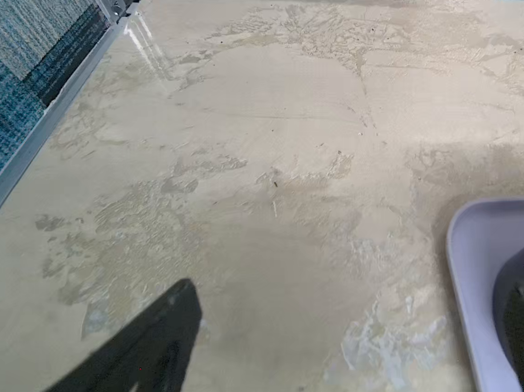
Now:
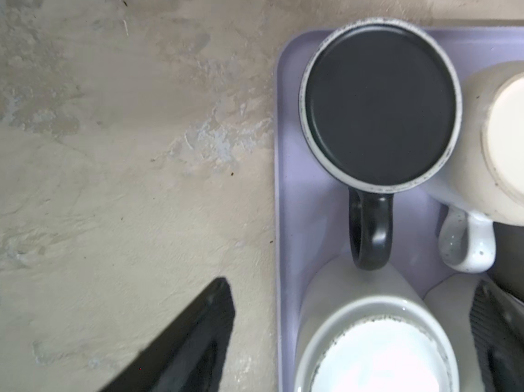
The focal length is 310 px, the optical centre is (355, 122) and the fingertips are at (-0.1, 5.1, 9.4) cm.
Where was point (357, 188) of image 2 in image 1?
out of view
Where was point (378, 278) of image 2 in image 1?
out of view
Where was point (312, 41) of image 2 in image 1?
[481, 212]
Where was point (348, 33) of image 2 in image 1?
out of view
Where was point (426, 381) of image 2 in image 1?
out of view
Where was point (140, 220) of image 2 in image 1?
out of view
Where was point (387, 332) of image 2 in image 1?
out of view
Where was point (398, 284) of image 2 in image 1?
out of view
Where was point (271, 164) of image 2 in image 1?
[466, 391]
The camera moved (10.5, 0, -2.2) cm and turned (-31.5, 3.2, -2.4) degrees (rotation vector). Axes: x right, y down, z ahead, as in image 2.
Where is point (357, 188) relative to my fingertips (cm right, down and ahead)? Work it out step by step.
In image 1: out of view, so can't triangulate
Estimated depth ≈ 14.3 cm
Right of the camera = (x - centre x) · depth / focal length = (357 - 355) · 14.3 / 310 = 0.1 cm
Down from the camera = (y - centre y) · depth / focal length = (188 - 122) · 14.3 / 310 = 3.0 cm
Offset = (right, down, depth) - fingertips = (0.1, 3.0, 14.3) - (-0.1, 5.1, 9.4) = (0.2, -2.1, 4.9) cm
Would the fingertips close on that exact spot? no
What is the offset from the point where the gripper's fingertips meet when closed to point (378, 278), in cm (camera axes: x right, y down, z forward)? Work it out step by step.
In image 1: out of view, so can't triangulate
Estimated depth ≈ 17.7 cm
Right of the camera ≈ 1.3 cm
Down from the camera ≈ 8.4 cm
Offset = (right, down, depth) - fingertips = (1.3, 8.4, 17.7) - (-0.1, 5.1, 9.4) = (1.4, 3.3, 8.3) cm
Would the fingertips close on that exact spot? no
